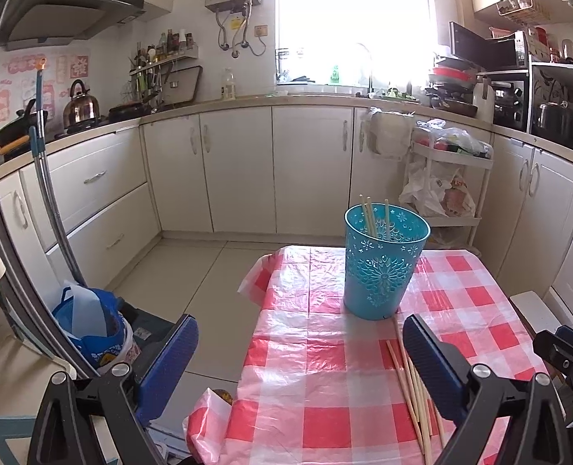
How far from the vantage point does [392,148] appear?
0.962 meters

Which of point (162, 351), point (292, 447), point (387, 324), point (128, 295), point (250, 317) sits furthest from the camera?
point (128, 295)

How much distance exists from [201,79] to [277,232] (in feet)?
3.945

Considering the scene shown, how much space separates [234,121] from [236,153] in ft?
0.520

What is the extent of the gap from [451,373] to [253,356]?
0.313 meters

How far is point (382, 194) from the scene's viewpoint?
1181 mm

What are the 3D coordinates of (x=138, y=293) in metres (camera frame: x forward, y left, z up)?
(1.075, 0.733, -0.289)

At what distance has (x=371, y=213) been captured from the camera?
40.4 centimetres

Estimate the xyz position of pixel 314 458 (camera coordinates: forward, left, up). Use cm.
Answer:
(19.1, -2.6, -24.2)

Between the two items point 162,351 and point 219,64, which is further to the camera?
point 219,64

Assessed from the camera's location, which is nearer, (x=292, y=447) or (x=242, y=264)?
(x=292, y=447)

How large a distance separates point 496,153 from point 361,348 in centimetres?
122.0

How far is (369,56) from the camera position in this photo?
1.206 metres

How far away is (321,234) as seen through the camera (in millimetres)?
1358

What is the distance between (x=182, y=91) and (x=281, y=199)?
105.9 cm

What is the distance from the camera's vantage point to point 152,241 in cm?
141.8

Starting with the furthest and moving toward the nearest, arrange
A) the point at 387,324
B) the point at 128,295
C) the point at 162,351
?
the point at 128,295 > the point at 387,324 > the point at 162,351

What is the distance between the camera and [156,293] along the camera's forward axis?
1075 millimetres

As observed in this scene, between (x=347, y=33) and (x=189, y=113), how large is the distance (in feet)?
3.856

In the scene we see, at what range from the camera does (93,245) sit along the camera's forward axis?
909 millimetres

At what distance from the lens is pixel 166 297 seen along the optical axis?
1.055 m

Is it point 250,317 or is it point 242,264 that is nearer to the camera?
point 250,317

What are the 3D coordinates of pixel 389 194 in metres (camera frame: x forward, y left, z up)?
(1.170, -0.501, 0.193)
